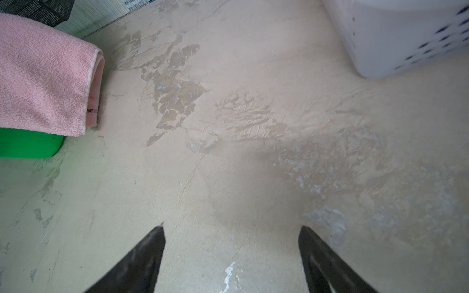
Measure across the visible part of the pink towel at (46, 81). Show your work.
Physical span: about 17.0 cm
Edges: (41, 131), (53, 28)
Span in pixels = sqrt((53 - 41)^2 + (131 - 28)^2) = 104 px
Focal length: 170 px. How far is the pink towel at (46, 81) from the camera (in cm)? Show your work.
Depth = focal length * physical span / span in pixels = 170 * 17.0 / 104 = 27.8 cm
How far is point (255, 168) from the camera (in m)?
0.175
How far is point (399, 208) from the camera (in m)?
0.125
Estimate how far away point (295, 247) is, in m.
0.142
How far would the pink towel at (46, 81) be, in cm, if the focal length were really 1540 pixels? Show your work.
Depth = focal length * physical span / span in pixels = 1540 * 17.0 / 104 = 251.7 cm
